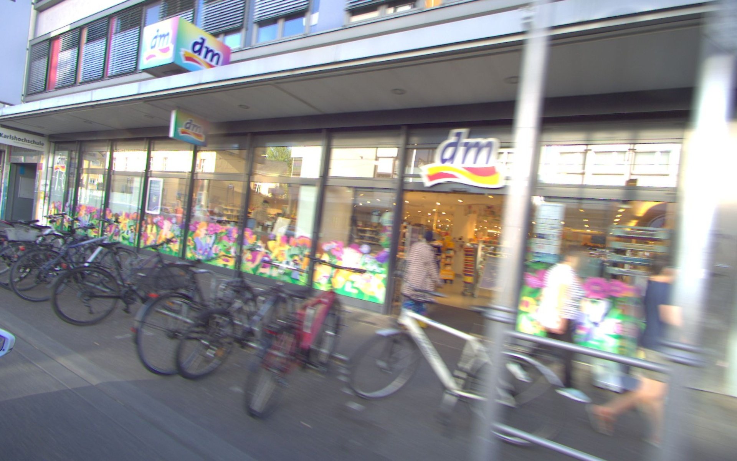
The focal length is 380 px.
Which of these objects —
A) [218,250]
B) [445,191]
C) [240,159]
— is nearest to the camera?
[445,191]

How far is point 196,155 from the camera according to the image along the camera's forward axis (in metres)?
9.44

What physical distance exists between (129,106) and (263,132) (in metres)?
3.08

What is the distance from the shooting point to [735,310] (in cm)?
426

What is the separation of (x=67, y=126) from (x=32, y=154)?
5.03 meters

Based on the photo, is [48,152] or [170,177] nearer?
[170,177]

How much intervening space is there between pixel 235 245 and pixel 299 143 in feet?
9.05

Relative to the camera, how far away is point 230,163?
38.8 feet

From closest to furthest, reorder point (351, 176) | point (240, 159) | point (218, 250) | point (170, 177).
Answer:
point (351, 176), point (218, 250), point (170, 177), point (240, 159)

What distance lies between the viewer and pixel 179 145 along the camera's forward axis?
984 centimetres

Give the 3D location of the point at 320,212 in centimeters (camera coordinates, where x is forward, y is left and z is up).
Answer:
(730, 96, 53)

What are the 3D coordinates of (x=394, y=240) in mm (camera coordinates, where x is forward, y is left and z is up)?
(6419, -403, 12)

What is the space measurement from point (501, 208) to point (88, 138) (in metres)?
13.3

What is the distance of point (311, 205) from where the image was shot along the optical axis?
25.0 ft

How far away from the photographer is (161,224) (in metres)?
10.1

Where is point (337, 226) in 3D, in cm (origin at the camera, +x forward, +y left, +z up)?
(791, 67, 28)

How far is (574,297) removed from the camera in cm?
392

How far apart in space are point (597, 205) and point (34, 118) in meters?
14.5

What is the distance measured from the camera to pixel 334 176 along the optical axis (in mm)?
7624

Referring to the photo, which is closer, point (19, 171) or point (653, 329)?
point (653, 329)

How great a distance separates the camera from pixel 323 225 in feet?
24.6

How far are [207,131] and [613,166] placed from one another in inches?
322
